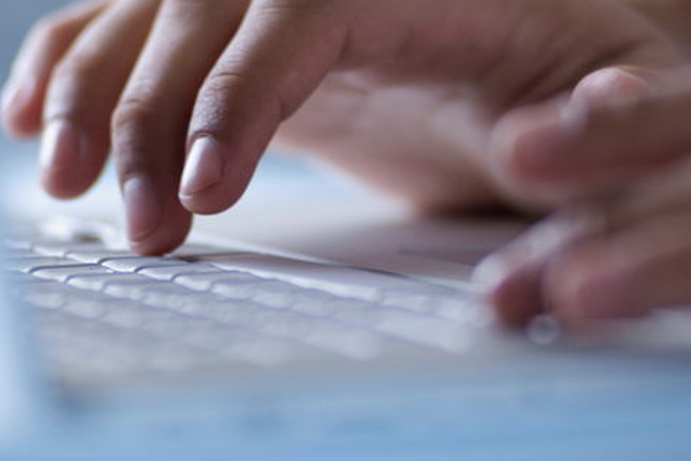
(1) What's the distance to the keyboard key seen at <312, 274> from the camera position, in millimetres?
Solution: 303 millimeters
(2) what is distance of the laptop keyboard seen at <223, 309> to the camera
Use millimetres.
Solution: 262 millimeters
